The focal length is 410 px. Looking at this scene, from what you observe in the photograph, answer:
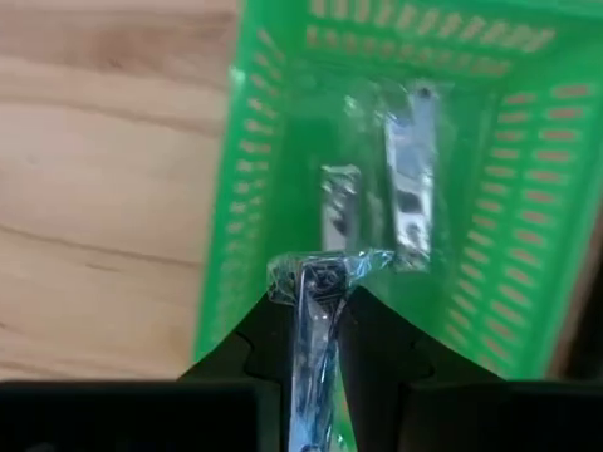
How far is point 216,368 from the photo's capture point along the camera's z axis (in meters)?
0.060

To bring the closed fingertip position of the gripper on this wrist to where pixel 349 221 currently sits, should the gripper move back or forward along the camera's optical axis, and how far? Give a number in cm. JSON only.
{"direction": "forward", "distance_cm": 7.0}

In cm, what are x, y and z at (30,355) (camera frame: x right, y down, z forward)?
(-13.7, 6.6, 19.5)

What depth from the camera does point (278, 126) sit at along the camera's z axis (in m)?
0.172

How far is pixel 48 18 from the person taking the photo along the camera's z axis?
0.168 metres

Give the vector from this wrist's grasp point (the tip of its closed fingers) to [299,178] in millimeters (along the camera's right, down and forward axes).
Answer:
(-5, -40, 71)

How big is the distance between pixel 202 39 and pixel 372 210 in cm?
10.4

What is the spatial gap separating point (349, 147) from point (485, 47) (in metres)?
0.061

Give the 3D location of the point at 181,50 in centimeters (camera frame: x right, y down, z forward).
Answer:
(-5.2, -7.5, 17.2)

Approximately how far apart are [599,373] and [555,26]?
0.492 ft

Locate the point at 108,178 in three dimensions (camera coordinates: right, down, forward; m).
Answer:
(-0.088, -0.022, 0.181)

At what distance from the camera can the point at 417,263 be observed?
18.2 centimetres

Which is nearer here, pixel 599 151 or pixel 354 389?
pixel 354 389

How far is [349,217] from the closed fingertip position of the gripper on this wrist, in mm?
75

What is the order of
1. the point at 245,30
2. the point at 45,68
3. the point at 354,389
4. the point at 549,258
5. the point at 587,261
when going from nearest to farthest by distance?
the point at 354,389 → the point at 245,30 → the point at 549,258 → the point at 45,68 → the point at 587,261

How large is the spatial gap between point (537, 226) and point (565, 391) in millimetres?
130

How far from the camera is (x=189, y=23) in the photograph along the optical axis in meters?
0.170

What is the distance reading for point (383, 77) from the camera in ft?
0.568

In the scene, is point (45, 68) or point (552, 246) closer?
point (552, 246)

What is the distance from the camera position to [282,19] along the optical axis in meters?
0.139

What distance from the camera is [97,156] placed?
0.587ft

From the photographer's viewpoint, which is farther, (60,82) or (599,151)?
(60,82)

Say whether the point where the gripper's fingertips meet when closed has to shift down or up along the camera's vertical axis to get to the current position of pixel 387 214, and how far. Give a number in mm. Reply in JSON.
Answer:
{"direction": "up", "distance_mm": 24}

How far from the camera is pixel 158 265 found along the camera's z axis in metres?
0.188

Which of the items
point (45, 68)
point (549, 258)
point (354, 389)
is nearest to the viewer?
point (354, 389)

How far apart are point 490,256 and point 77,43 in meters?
0.196
